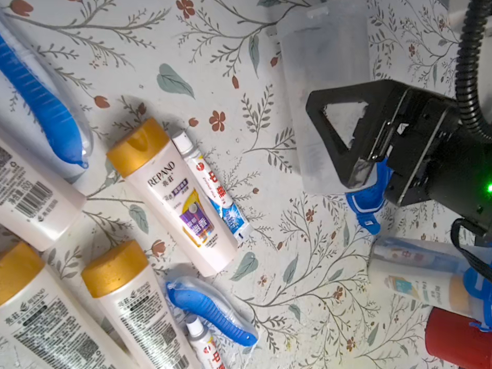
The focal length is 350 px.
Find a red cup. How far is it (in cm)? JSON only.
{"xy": [471, 348], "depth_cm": 52.8}
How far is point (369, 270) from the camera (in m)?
0.450
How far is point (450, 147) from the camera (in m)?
0.211
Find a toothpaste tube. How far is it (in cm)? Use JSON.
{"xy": [229, 212], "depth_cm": 29.7}
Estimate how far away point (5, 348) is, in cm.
21.7
